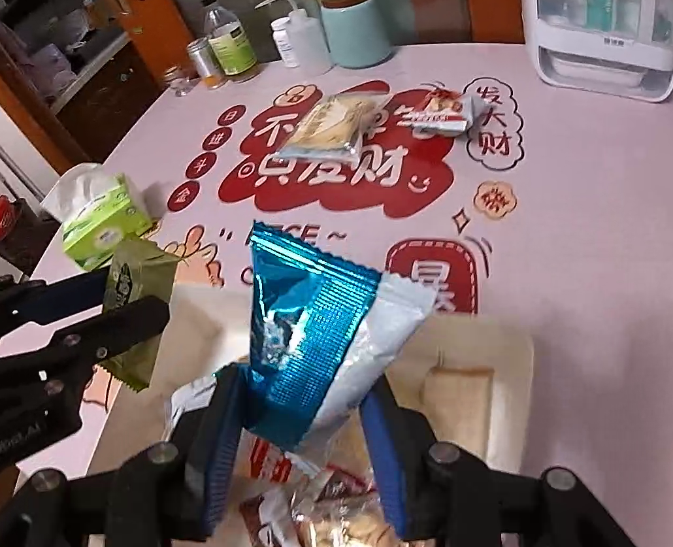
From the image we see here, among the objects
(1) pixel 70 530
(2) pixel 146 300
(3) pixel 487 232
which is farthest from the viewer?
(3) pixel 487 232

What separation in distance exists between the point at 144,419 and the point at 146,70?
183.4cm

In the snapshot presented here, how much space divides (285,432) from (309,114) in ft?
1.89

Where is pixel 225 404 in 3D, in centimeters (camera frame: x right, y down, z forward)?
(-2.7, 3.3, 9.3)

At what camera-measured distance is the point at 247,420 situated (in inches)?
4.33

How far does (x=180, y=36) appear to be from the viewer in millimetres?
740

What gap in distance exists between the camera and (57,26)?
1.19 meters

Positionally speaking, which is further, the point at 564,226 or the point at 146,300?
the point at 564,226

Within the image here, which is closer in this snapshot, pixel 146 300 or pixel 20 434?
pixel 20 434

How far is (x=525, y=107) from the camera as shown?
494 millimetres

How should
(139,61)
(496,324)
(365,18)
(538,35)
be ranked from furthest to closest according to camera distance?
(139,61), (365,18), (538,35), (496,324)

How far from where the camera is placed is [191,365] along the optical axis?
1.249 ft

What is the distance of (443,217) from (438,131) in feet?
0.43

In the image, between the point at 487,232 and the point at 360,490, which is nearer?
the point at 360,490

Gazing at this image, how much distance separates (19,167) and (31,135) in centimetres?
30.9

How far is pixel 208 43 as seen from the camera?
26.79 inches

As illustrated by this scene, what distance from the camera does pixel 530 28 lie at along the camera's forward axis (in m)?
0.46

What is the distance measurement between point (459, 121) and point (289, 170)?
0.773 ft

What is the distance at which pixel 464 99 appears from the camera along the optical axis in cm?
47.0

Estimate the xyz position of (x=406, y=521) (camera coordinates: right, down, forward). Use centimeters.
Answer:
(1.4, 4.7, 6.5)

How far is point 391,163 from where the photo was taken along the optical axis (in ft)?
1.61

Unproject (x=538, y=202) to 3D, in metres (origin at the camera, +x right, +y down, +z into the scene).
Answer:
(0.227, -0.078, 0.403)

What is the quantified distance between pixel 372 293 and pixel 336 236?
1.162 ft
